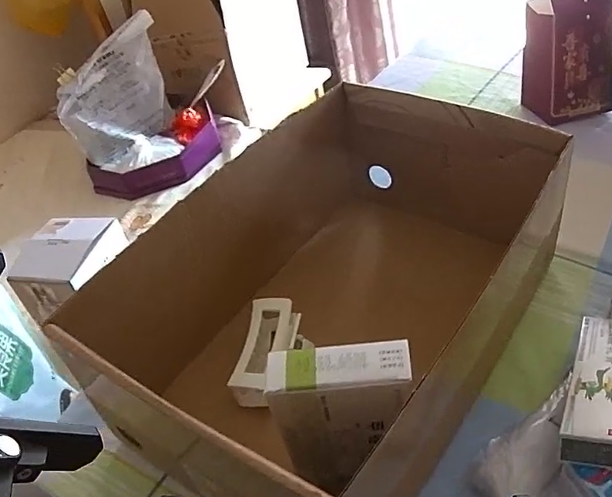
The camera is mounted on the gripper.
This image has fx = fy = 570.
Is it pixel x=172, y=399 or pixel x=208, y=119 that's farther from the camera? Pixel x=208, y=119
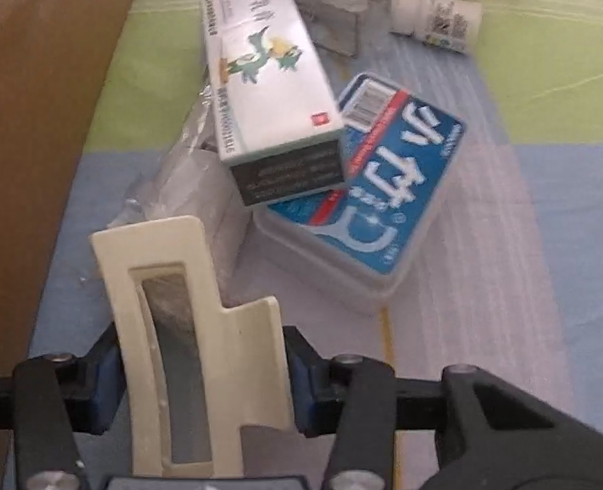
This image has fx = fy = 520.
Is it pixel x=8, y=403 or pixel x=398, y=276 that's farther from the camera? Pixel x=398, y=276
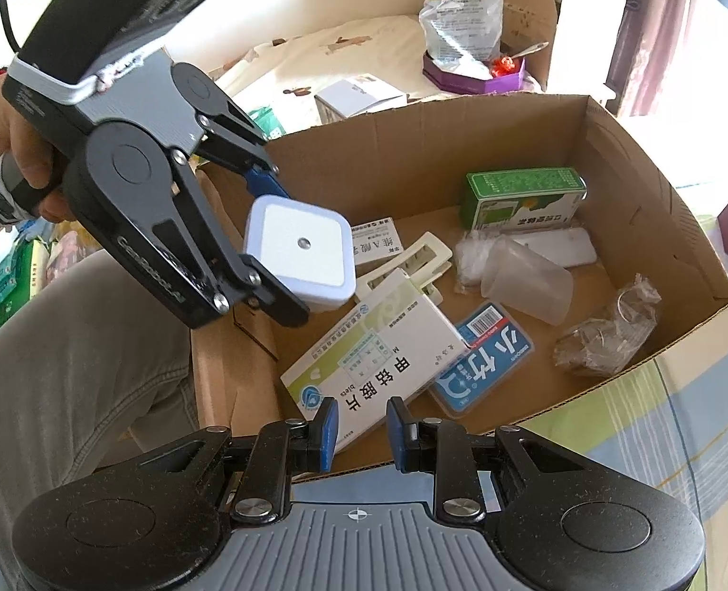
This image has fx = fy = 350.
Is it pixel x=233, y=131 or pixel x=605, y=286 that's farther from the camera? Pixel x=605, y=286
